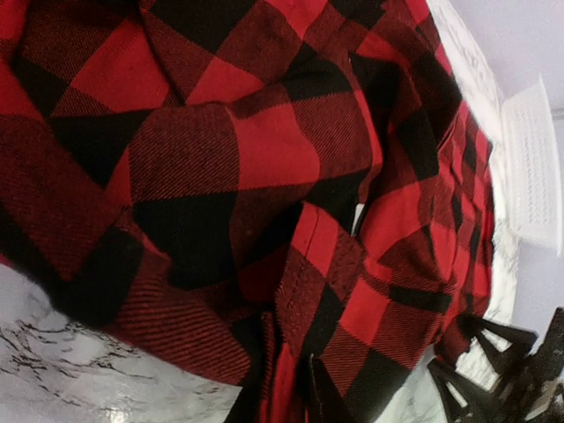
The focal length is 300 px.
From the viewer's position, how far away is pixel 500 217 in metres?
0.414

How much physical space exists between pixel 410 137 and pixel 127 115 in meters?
0.136

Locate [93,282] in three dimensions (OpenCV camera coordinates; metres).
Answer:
(-0.053, 0.018, 0.068)

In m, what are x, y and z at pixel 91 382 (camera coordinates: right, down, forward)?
(-0.080, 0.068, 0.090)

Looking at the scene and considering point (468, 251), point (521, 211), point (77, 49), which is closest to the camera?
point (77, 49)

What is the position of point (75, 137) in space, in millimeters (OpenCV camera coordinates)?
(-69, -26, 78)

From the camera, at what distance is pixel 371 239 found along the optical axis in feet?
0.489

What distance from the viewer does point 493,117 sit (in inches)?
16.87

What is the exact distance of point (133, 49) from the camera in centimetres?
9.7

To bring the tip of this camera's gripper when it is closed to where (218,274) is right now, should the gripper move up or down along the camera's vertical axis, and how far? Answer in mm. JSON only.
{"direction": "up", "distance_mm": 31}

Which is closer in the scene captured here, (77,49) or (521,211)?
(77,49)

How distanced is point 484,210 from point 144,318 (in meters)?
0.389

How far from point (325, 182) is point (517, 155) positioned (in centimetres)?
54.5

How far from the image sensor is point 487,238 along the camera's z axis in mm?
327

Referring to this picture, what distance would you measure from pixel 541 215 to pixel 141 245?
0.577 m

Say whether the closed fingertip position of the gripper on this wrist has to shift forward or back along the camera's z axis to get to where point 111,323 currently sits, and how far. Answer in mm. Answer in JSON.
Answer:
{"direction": "back", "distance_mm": 24}

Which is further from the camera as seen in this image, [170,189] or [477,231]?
[477,231]

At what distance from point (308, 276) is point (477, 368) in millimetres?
456

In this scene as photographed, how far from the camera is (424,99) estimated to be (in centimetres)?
16.2

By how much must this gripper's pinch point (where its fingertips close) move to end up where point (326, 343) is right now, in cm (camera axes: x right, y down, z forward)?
(1.4, -0.4, 1.6)

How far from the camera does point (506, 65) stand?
1.559 ft

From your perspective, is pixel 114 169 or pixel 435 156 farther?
pixel 435 156

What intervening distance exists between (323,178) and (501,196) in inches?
18.65

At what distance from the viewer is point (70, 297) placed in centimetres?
6.6

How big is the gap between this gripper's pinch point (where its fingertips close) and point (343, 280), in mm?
46

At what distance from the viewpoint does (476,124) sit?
1.061ft

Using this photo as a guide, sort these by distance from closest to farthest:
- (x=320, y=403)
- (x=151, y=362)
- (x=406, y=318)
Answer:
(x=320, y=403) < (x=151, y=362) < (x=406, y=318)
